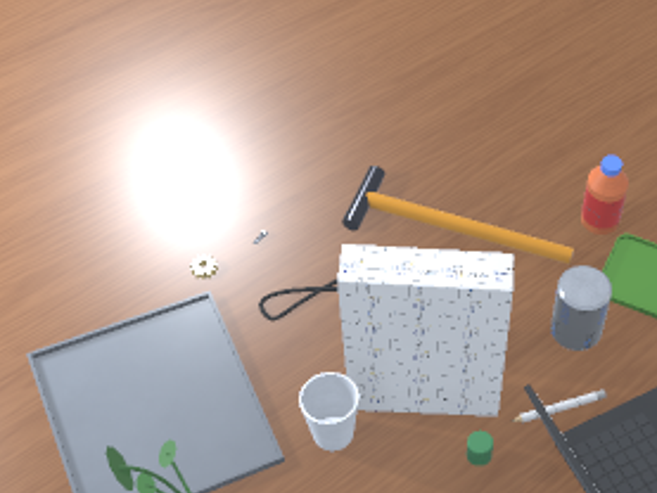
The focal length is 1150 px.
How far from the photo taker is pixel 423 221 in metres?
1.722

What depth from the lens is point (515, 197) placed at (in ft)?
5.761

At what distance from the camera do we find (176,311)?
5.456 ft

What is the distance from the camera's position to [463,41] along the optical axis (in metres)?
1.968

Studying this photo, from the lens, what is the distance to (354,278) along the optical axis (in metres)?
1.317

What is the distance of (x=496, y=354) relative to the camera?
55.30 inches
